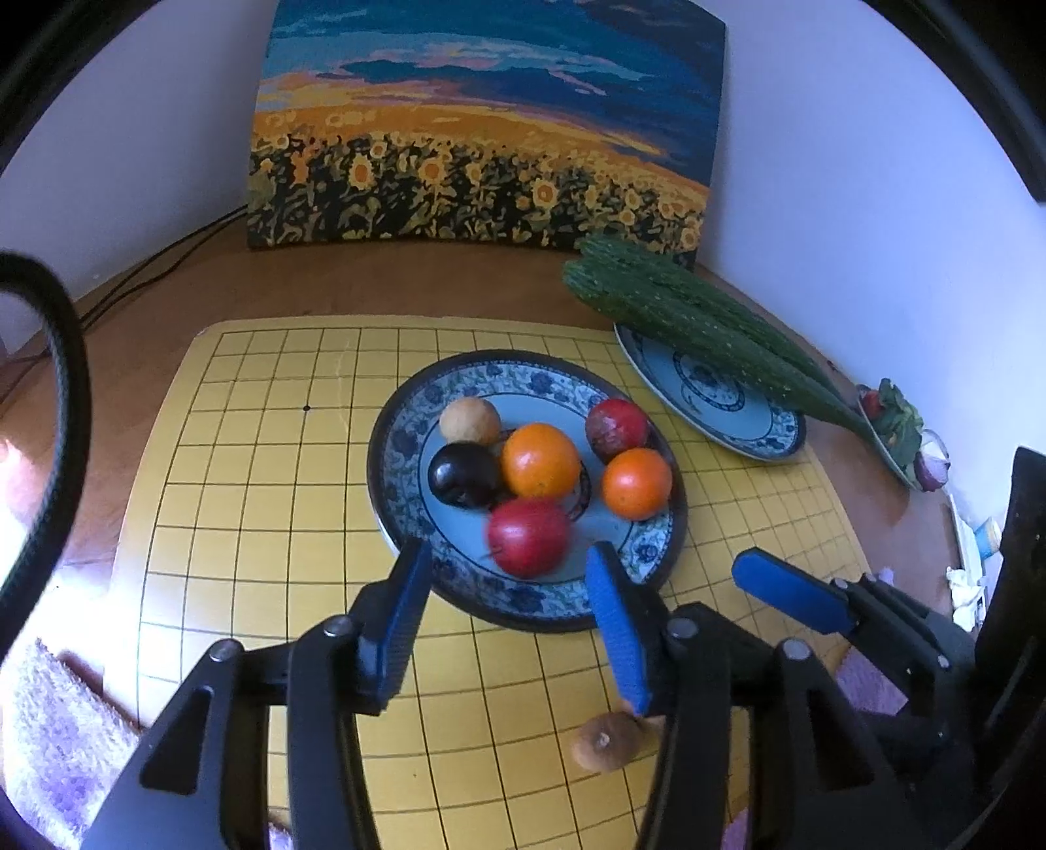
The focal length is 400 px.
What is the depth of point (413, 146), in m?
0.27
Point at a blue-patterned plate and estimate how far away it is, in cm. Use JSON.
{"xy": [510, 605], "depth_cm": 13.8}
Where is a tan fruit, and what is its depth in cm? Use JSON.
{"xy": [469, 422], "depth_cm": 16.6}
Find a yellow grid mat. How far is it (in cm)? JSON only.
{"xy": [262, 497], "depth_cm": 14.9}
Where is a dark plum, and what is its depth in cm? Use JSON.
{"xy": [465, 475], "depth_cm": 15.0}
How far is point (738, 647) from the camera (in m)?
0.07
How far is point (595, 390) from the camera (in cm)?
21.9
